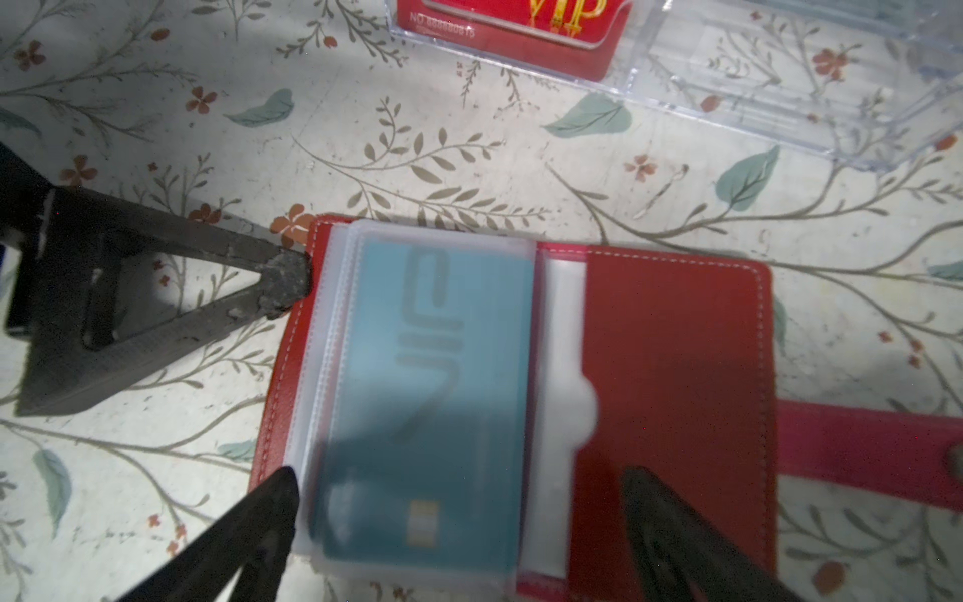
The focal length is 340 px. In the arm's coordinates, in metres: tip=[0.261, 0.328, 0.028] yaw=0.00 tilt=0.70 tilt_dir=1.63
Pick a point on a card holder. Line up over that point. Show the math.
Card holder: at (677, 365)
Spot straight below the gripper: (460, 484)
Offset right in the image ~ 0.068 m
Offset up in the image ~ 0.031 m
Image right, in the arm's axes = (cos(yaw), sin(yaw)) = (cos(0.00), sin(0.00)) = (1.000, 0.000)
Image up, in the arm's axes = (-sin(yaw), cos(yaw)) = (0.000, 1.000)
Move = offset right * image right + offset up * image up = 0.068 * (1.000, 0.000) + 0.031 * (0.000, 1.000) = (0.068, 0.031) m
Goal = tip + move = (0.261, 0.328) + (0.068, 0.031) = (0.329, 0.359) m
Distance to move = sqrt(0.068**2 + 0.031**2) = 0.075 m
Lined up before moving (within 0.02 m)? 0.075 >= 0.02, so no
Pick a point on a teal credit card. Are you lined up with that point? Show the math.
Teal credit card: at (433, 390)
Spot straight below the gripper: (460, 484)
Offset right in the image ~ -0.009 m
Offset up in the image ~ 0.024 m
Image right, in the arm's axes = (cos(yaw), sin(yaw)) = (cos(0.00), sin(0.00)) = (1.000, 0.000)
Image up, in the arm's axes = (-sin(yaw), cos(yaw)) = (0.000, 1.000)
Move = offset right * image right + offset up * image up = -0.009 * (1.000, 0.000) + 0.024 * (0.000, 1.000) = (-0.009, 0.024) m
Goal = tip + move = (0.261, 0.328) + (-0.009, 0.024) = (0.252, 0.352) m
Distance to move = sqrt((-0.009)**2 + 0.024**2) = 0.026 m
Lined up (within 0.02 m)? 0.026 >= 0.02, so no
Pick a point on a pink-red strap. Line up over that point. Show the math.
Pink-red strap: at (859, 448)
Spot straight below the gripper: (460, 484)
Offset right in the image ~ 0.125 m
Offset up in the image ~ 0.007 m
Image right, in the arm's axes = (cos(yaw), sin(yaw)) = (cos(0.00), sin(0.00)) = (1.000, 0.000)
Image up, in the arm's axes = (-sin(yaw), cos(yaw)) = (0.000, 1.000)
Move = offset right * image right + offset up * image up = 0.125 * (1.000, 0.000) + 0.007 * (0.000, 1.000) = (0.125, 0.007) m
Goal = tip + move = (0.261, 0.328) + (0.125, 0.007) = (0.386, 0.335) m
Distance to move = sqrt(0.125**2 + 0.007**2) = 0.125 m
Lined up before moving (within 0.02 m)? 0.125 >= 0.02, so no
